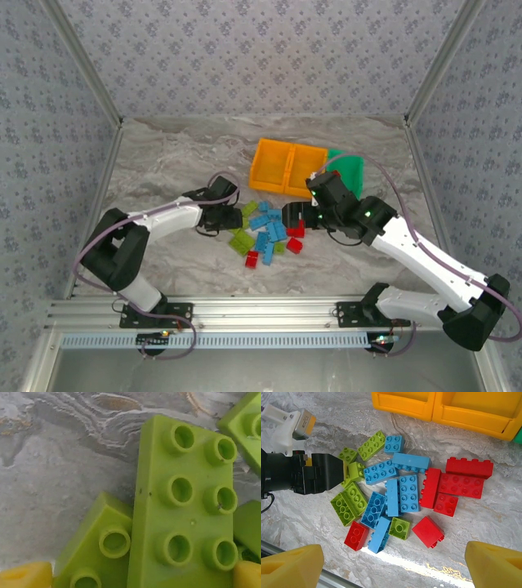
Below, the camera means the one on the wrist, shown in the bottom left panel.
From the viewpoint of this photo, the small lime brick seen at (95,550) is 0.088 m away.
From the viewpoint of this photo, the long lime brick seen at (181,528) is 0.085 m away.
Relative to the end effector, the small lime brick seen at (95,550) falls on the left.
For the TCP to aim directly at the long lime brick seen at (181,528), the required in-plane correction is 0.012 m to the right and 0.019 m up.
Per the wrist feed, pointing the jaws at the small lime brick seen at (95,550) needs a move up.
